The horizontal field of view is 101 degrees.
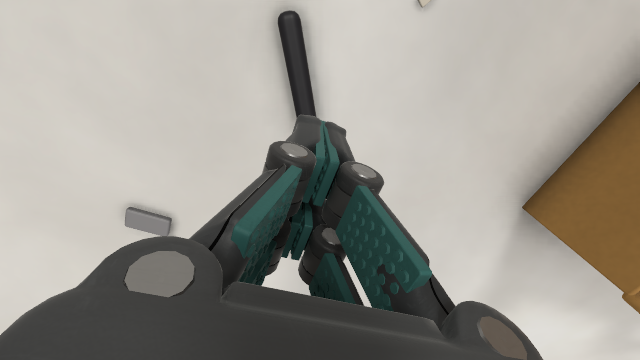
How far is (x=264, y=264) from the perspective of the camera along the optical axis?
8.4 cm

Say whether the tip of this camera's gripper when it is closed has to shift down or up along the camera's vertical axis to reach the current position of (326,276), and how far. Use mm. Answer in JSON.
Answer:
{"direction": "down", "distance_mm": 35}

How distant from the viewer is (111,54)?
21.7cm

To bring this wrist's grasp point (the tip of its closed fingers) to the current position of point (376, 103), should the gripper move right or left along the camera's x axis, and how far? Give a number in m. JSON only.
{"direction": "right", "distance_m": 0.058}

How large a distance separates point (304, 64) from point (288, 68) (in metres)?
0.013

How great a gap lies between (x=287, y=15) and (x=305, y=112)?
7.2 cm

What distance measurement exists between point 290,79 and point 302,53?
2.2 cm

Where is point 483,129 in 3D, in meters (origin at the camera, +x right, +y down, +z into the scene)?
(0.161, -0.050, 0.261)

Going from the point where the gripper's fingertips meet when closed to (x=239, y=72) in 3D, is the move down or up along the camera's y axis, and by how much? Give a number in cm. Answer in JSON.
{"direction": "up", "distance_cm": 9.1}

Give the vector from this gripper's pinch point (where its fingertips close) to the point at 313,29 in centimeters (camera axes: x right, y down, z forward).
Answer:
(0.1, -12.0, 8.4)

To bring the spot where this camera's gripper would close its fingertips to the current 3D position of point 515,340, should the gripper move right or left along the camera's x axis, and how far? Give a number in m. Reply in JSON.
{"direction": "right", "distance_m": 0.041}

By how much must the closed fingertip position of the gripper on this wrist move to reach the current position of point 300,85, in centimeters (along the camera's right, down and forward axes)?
(-1.0, -7.7, 9.0)

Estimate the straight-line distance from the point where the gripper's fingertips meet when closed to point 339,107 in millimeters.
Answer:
135

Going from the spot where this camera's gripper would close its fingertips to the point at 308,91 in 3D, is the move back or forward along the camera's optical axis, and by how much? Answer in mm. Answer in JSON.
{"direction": "forward", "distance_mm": 94}

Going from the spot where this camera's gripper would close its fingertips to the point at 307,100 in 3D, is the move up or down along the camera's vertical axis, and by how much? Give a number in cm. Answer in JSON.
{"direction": "up", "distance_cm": 6.6}

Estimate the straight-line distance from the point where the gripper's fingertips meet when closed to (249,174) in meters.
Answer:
0.161

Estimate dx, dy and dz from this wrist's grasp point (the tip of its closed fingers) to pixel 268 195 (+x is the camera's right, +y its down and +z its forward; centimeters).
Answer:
(-0.6, 0.5, -6.7)

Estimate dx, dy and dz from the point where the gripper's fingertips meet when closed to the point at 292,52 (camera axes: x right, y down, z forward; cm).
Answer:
(-1.5, -9.8, 7.7)

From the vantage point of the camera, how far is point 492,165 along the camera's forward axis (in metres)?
0.281

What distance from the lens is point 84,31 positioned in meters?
0.208
